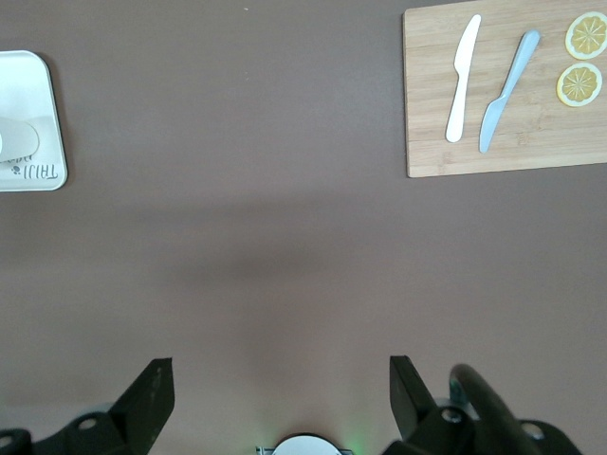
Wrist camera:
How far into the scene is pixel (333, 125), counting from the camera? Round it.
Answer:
about 23 in
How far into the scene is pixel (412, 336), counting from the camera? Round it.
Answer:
about 25 in
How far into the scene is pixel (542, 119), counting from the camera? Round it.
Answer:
about 21 in
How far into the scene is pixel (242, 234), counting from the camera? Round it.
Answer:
about 25 in
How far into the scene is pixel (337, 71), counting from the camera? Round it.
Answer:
about 22 in
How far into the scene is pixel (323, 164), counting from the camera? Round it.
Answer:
about 23 in
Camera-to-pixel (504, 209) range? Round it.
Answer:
about 23 in
